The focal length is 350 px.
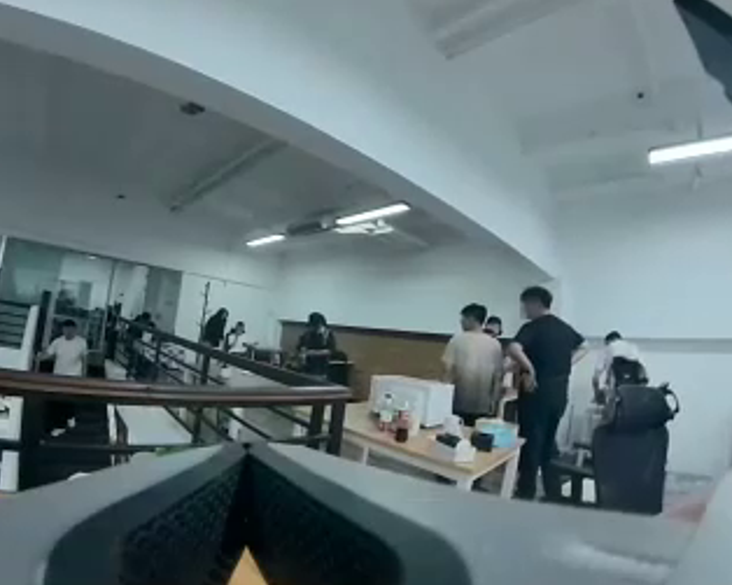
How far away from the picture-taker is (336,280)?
593.6 cm

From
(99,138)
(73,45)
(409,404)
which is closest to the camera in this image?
(73,45)

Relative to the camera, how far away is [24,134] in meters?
2.739

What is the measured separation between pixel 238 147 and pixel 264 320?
2.915 meters

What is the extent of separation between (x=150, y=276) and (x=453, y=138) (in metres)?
4.835

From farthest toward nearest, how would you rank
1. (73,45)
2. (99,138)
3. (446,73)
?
(99,138), (446,73), (73,45)

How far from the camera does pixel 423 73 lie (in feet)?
7.367

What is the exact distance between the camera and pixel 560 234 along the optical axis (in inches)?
177.08

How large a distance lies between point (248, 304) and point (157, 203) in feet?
7.406

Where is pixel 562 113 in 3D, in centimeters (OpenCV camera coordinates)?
(199.6, -166.8, 320.7)

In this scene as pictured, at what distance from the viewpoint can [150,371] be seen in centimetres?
362.9

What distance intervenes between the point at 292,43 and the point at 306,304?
185.39 inches

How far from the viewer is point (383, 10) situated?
1.963 m

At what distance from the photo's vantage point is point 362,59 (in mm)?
1784

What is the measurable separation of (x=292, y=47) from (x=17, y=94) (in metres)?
3.303

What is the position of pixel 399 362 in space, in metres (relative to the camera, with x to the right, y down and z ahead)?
(0.521, 1.039, 5.392)

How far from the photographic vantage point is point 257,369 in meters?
2.101

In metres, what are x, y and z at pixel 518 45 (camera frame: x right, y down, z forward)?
(1.294, -1.851, 2.446)

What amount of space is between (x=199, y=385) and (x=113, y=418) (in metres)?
4.510

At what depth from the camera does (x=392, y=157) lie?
191.9 cm

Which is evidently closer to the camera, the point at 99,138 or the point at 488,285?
the point at 99,138

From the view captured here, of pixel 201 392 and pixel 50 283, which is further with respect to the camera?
pixel 50 283
